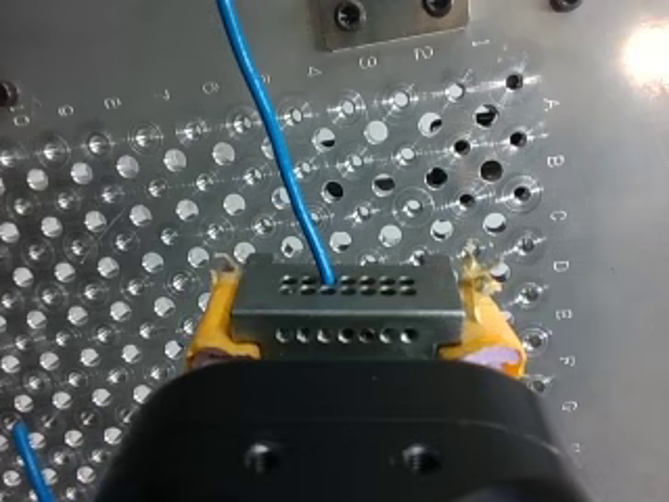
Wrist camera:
I need to know which of pixel (406, 216) and the grey connector at pixel (341, 289) is farther from the camera. Answer in a sentence.
Of pixel (406, 216) and the grey connector at pixel (341, 289), the camera is farther from pixel (406, 216).
What's the camera's distance to the perforated table at pixel (59, 260)? Answer in a sentence.
As far as I can tell, the perforated table at pixel (59, 260) is 27.4 centimetres from the camera.
depth from camera for pixel (214, 237)
Answer in a sentence.
From where the picture was taken, pixel (214, 237) is about 26.3 centimetres away.
How far is pixel (214, 237) from the perforated table at pixel (59, 260)? Answer in a sentence.
The direct distance between pixel (214, 237) and the perforated table at pixel (59, 260) works out to 7.0 centimetres.
depth from camera for pixel (578, 323)
Answer in a sentence.
Along the camera's viewing axis, pixel (578, 323) is 26.7 centimetres out.
camera to pixel (113, 185) distance pls
Answer in a sentence.
As far as I can tell, pixel (113, 185) is 26.2 centimetres from the camera.
